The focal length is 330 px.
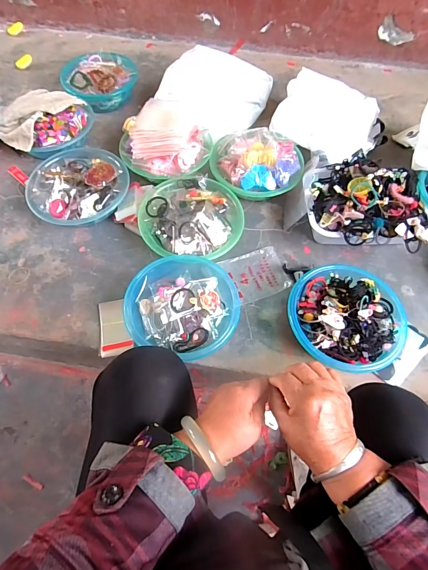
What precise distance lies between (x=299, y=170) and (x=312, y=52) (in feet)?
2.30

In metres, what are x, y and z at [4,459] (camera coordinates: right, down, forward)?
(-0.473, 0.394, 0.753)

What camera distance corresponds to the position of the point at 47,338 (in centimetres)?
69.9

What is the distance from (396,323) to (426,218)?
28.6 centimetres

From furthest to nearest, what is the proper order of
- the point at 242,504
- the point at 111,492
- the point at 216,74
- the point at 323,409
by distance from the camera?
the point at 216,74 → the point at 242,504 → the point at 323,409 → the point at 111,492

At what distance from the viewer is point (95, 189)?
30.62 inches

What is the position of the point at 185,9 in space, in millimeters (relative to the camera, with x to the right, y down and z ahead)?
(-100, -967, 1170)

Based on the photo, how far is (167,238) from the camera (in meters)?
0.75

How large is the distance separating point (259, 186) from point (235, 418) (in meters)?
0.60

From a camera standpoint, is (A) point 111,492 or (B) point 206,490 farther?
(B) point 206,490

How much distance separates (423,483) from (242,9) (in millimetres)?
1423

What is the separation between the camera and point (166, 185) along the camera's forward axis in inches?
31.59

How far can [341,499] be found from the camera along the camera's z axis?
12.86 inches

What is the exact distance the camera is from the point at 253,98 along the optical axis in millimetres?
1044

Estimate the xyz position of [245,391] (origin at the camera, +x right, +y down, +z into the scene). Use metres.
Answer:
(0.036, 0.121, 0.377)

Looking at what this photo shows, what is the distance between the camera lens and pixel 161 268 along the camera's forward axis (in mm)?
698

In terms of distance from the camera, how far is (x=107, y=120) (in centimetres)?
102.6

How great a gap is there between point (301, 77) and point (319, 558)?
3.511 ft

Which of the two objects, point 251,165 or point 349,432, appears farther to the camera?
point 251,165

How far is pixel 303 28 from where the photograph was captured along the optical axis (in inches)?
45.38

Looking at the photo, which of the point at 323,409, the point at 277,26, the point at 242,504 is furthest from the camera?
the point at 277,26

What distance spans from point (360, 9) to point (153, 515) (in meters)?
1.49

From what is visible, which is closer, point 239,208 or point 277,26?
point 239,208
